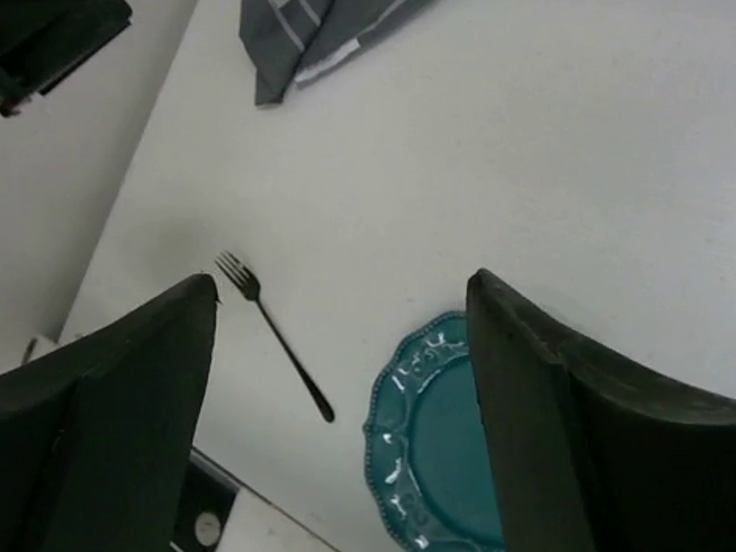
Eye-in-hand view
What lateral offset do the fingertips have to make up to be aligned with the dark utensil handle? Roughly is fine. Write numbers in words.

Left one inch

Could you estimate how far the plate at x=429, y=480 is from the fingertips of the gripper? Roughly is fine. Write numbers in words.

Fifteen inches

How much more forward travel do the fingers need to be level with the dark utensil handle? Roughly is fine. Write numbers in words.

Five inches

